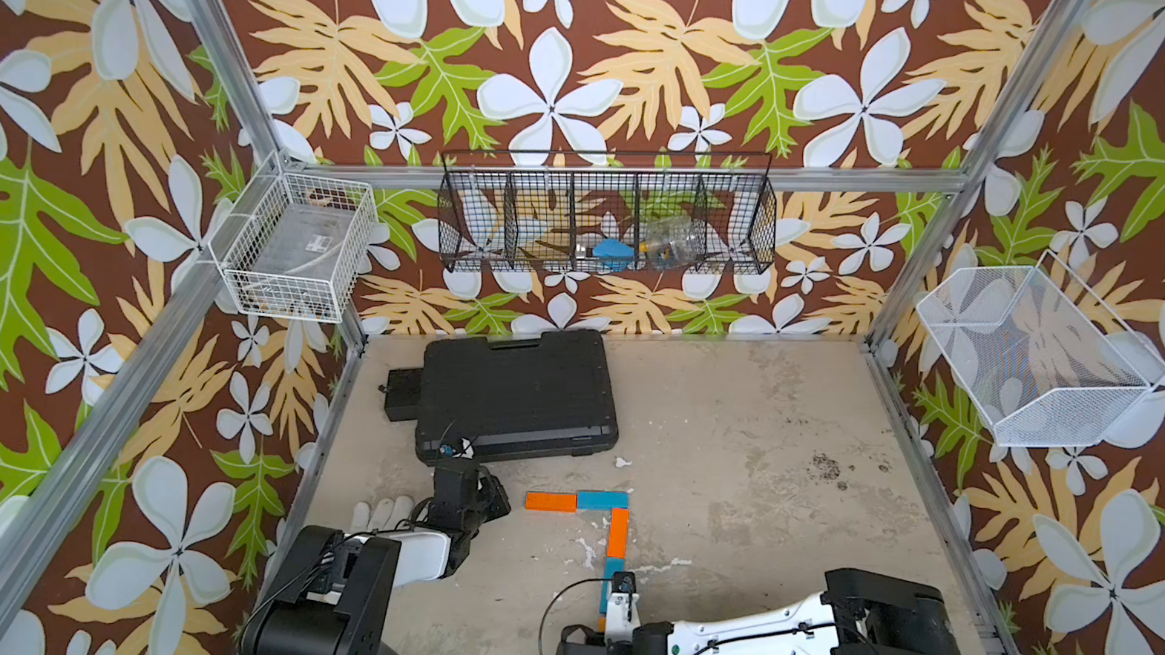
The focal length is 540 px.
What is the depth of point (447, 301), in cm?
120.0
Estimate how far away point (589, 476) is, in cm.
101.2
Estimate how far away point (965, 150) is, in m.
0.938
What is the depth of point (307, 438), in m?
1.086
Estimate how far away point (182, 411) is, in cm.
72.8
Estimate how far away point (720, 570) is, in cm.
90.6
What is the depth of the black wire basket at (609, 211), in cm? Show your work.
True span ≈ 21.4 cm
Endpoints: (609, 151), (609, 271)
Span in pixels = 271 − 151 = 120 px
Depth = focal length × true span ÷ span in pixels = 540 × 21.4 ÷ 120 = 96.3 cm
